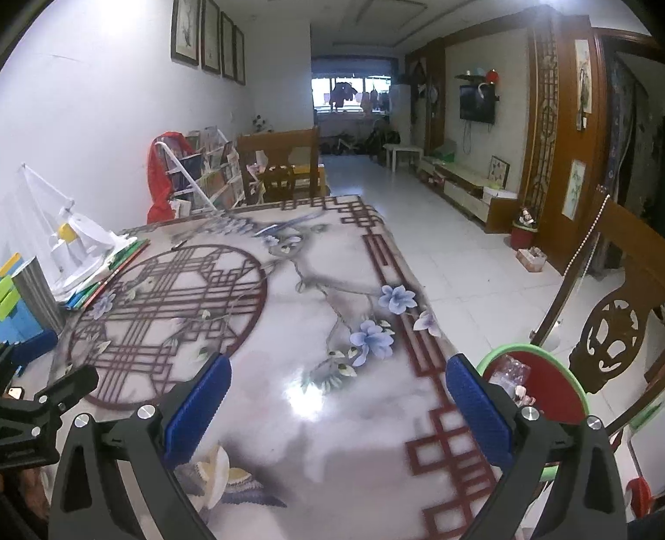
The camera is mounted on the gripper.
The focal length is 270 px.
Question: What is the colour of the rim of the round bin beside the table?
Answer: Green

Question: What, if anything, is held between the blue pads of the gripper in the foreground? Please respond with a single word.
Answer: Nothing

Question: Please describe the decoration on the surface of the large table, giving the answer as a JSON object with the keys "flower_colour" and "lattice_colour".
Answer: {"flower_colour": "blue", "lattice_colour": "reddish-brown"}

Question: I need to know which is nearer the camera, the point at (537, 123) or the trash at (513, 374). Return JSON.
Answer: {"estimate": "trash at (513, 374)"}

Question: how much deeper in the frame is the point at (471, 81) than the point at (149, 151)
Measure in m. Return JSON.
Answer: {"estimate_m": 1.35}

